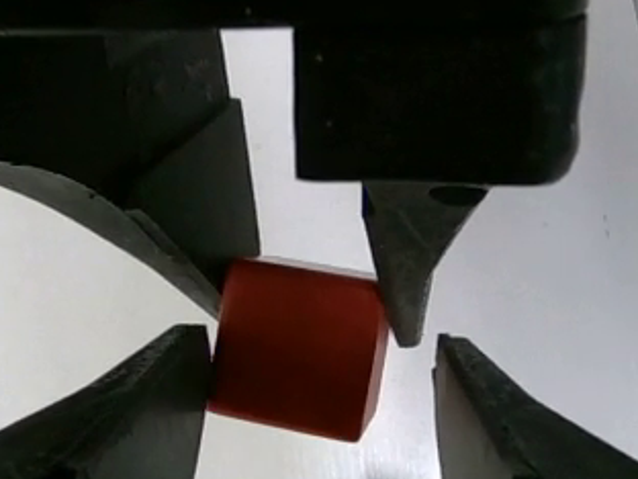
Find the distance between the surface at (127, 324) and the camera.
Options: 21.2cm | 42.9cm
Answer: 42.9cm
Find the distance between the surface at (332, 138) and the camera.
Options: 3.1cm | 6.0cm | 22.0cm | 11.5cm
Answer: 6.0cm
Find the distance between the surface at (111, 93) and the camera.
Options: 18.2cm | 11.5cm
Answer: 11.5cm
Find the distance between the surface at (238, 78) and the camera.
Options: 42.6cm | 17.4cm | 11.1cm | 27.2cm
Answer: 42.6cm
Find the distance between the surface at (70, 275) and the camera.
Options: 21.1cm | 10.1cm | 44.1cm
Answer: 44.1cm
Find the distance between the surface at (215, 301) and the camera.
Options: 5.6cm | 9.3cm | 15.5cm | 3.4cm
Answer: 15.5cm
